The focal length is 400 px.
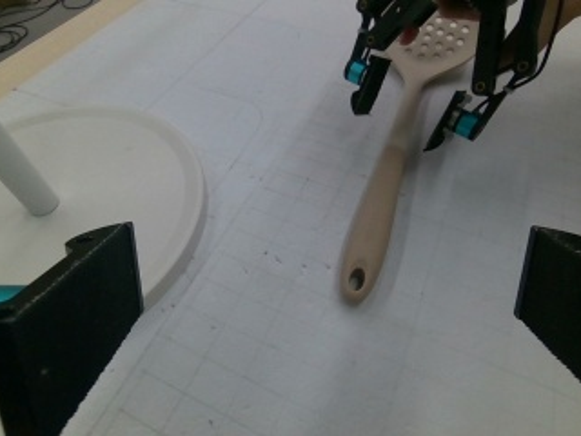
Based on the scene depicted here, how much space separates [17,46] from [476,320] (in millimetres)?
2074

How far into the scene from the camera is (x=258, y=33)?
413 millimetres

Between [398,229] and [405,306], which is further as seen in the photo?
[398,229]

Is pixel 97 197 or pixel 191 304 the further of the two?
pixel 97 197

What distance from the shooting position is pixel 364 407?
0.629ft

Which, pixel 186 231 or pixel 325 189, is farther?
pixel 325 189

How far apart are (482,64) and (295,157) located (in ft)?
0.45

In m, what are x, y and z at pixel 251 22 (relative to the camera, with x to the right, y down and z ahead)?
(-0.043, -0.213, 0.428)

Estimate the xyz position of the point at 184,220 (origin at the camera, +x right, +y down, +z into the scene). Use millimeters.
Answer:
(-67, 2, 250)

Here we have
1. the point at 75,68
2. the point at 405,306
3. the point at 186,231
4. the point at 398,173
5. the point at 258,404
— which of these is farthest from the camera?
the point at 75,68

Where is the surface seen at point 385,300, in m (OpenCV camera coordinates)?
(0.055, 0.047, 0.226)

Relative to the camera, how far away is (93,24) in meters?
0.43

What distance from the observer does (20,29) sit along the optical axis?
1.75 metres

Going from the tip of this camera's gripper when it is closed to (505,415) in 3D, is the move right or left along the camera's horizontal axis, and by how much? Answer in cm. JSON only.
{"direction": "right", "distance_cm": 9.5}

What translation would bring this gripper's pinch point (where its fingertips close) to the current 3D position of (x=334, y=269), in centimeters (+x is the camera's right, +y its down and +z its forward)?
(1.8, 2.4, 12.5)

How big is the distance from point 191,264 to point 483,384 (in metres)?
0.17

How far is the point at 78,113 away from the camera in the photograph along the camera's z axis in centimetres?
31.7

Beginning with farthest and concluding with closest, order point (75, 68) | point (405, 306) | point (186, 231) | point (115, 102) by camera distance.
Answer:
1. point (75, 68)
2. point (115, 102)
3. point (186, 231)
4. point (405, 306)

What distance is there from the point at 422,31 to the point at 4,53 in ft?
6.21

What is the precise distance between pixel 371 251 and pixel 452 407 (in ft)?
0.29

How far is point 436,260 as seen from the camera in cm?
24.2

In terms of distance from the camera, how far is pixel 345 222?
0.853 ft

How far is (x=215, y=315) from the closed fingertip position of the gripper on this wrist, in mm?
128

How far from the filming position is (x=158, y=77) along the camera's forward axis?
36.5 cm

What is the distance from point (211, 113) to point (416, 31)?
17.0cm

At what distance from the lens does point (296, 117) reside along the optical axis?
328mm

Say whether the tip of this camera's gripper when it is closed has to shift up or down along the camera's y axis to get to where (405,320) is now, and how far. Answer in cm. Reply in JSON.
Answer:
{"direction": "down", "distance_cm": 4.9}
